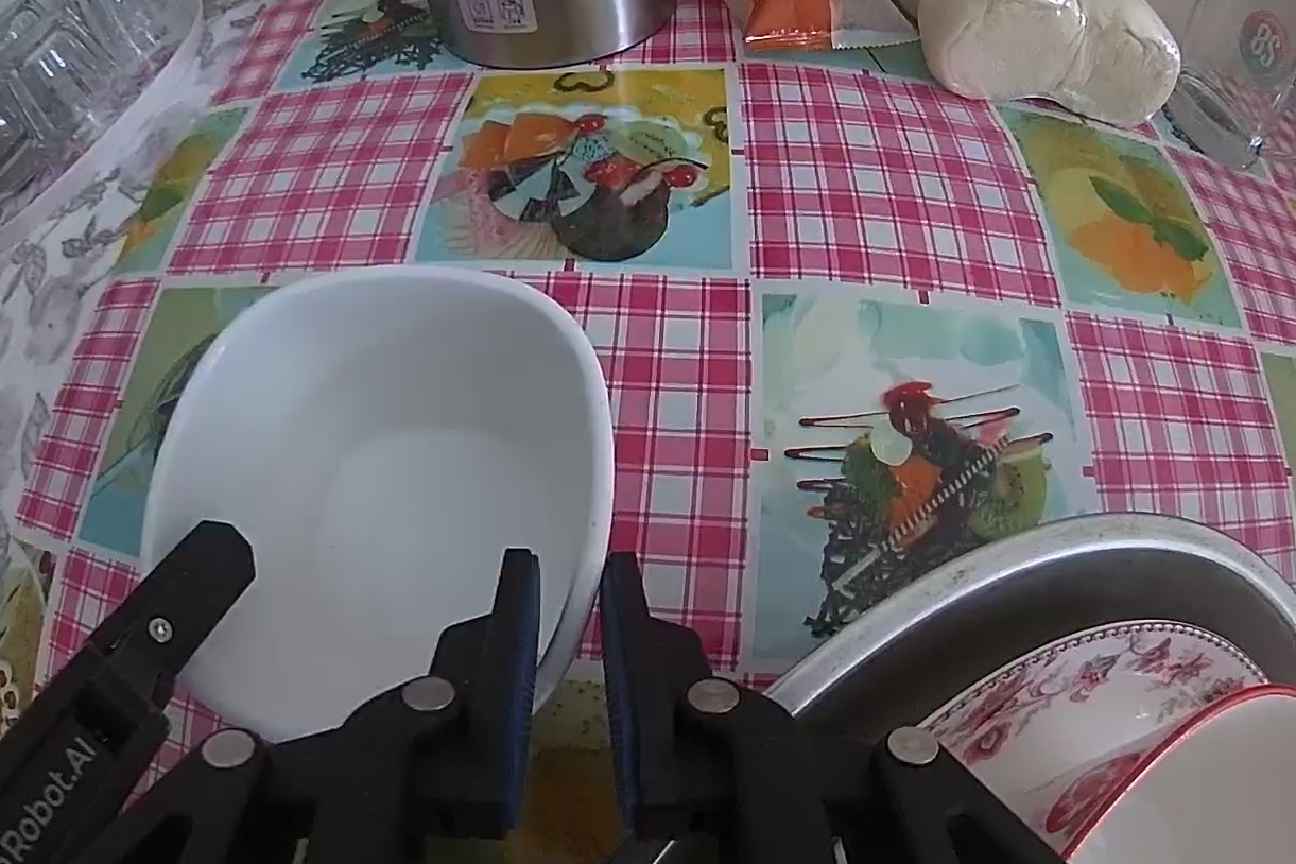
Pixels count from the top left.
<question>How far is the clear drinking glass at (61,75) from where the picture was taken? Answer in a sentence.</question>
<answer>It's roughly 27.6cm from the lens.</answer>
